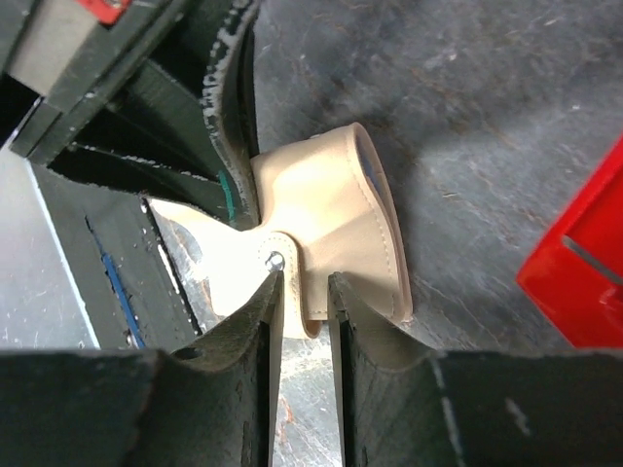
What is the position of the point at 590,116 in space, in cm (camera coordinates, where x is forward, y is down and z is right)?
(10.7, -3.4, 8.0)

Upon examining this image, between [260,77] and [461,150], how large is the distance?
0.310 ft

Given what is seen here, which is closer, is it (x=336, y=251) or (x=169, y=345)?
(x=336, y=251)

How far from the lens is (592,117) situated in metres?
0.107

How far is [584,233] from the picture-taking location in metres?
0.083

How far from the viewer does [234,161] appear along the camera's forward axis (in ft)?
0.387

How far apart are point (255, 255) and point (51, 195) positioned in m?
0.224

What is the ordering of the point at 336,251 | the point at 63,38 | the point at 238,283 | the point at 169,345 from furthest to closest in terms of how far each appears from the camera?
the point at 169,345 → the point at 238,283 → the point at 336,251 → the point at 63,38

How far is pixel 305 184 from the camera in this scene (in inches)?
5.36

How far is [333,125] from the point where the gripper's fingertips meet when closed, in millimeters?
63

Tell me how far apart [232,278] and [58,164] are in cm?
8.5

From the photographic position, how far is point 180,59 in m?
0.085

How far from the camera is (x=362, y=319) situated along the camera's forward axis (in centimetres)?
9.6

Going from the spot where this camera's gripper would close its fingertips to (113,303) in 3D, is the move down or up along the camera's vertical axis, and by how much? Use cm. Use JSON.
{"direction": "down", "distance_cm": 3.0}

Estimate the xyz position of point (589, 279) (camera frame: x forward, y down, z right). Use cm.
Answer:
(7.7, 0.9, 5.7)

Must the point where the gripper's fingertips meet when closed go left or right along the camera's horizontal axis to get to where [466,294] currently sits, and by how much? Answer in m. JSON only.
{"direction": "right", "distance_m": 0.058}

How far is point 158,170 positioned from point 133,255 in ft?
0.444

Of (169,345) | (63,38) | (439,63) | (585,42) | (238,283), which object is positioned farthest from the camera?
(169,345)

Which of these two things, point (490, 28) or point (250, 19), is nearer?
point (250, 19)

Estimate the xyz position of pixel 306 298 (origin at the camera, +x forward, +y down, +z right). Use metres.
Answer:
(0.160, 0.026, -0.002)

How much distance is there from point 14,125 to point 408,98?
0.120 m

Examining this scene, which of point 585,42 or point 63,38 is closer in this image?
point 63,38

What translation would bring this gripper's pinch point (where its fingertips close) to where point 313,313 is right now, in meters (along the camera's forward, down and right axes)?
(0.011, 0.016, 0.004)

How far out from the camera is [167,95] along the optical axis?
0.102 metres

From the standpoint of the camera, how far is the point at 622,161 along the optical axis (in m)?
0.079

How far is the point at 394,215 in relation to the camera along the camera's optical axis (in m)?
0.141

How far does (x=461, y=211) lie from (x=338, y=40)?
3.16 inches
